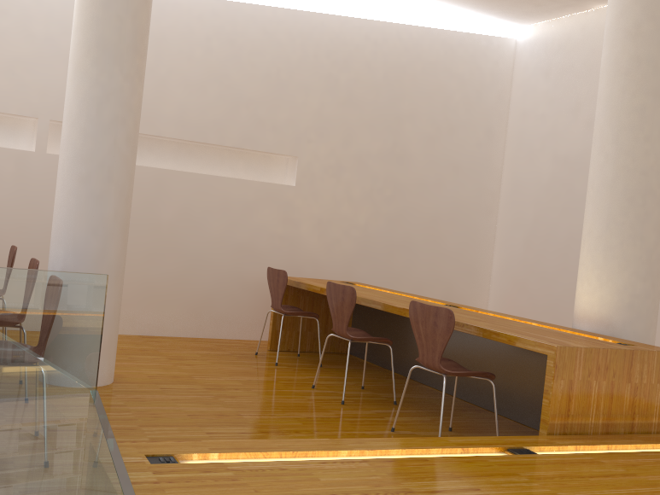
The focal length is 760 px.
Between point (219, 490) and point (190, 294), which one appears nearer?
point (219, 490)

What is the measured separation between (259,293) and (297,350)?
0.68m

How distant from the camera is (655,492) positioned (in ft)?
8.57

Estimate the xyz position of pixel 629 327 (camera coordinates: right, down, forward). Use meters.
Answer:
(1.58, 0.42, 4.09)

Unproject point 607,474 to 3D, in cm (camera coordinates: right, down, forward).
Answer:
(99, 81, 276)

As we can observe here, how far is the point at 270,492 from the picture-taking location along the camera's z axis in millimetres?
2155

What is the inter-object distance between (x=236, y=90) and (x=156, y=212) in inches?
48.6

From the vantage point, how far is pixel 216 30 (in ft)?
20.6

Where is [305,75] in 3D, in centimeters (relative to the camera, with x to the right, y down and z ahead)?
(-22, -152, 666)

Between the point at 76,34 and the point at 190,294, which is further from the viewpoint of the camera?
the point at 190,294

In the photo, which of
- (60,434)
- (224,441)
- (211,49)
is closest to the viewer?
(60,434)

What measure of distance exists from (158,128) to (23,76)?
1.10 meters

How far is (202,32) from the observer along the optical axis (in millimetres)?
6224

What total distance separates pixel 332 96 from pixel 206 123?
1214 mm

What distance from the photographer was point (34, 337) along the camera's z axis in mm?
2309

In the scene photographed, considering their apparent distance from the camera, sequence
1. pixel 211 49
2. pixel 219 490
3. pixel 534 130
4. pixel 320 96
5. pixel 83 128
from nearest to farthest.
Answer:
pixel 219 490, pixel 83 128, pixel 211 49, pixel 320 96, pixel 534 130

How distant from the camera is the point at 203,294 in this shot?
6363 millimetres

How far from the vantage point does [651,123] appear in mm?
4077

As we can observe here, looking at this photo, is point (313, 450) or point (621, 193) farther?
point (621, 193)

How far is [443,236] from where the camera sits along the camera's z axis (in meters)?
7.40

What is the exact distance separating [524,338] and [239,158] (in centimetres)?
380

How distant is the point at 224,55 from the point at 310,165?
3.99 ft

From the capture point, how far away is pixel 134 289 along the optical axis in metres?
6.10
